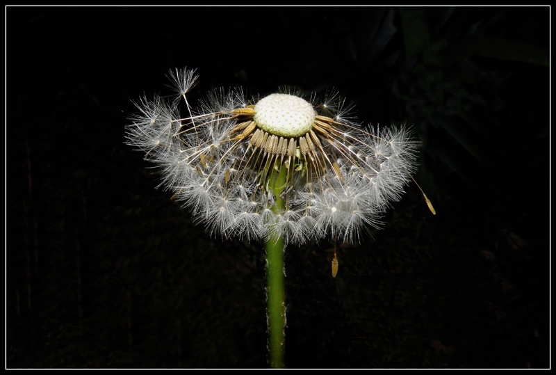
Camera-wise, pixel (279,29) or the dimpled seed receptacle seen at (284,115), which is closer? -> The dimpled seed receptacle seen at (284,115)
Along the viewing direction, how far away is the green stem seen at (276,281)? Give it in inches. -> 3.6 in
Could you check if pixel (397,312) is closer to the camera than 10 in? Reply YES or NO. -> YES
What's the distance from my viewpoint to pixel (146,284)? Give it in inches. -> 4.6 in
Find the real distance, not the image one, between the green stem seen at (276,281) and pixel (427,243). Give it in inches. -> 1.5 in
How far is pixel (427,243) from where the picture was taken? Give it in inches. -> 4.4 in
